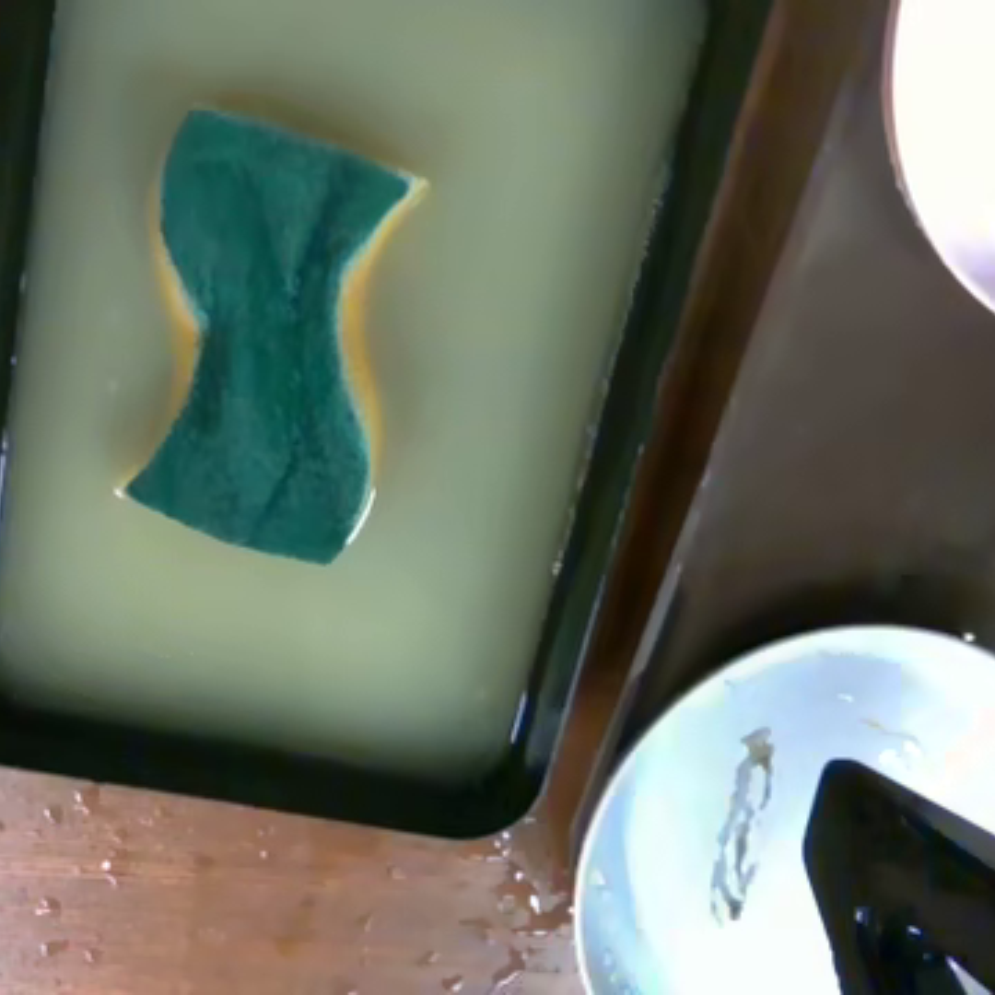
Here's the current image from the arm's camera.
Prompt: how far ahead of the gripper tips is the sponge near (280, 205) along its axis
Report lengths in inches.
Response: Approx. 7.4 in.

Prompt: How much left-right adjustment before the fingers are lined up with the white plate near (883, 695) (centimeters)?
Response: Something like 17.8 cm to the right.

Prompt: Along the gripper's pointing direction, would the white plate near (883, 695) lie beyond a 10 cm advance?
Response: Yes.

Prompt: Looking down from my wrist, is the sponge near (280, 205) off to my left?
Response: Yes.

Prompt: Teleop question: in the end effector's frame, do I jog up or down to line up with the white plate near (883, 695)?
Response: It's down in the gripper's frame.

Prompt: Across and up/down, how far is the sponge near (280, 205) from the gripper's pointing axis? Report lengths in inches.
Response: It's 1.0 in to the left and 1.4 in up.

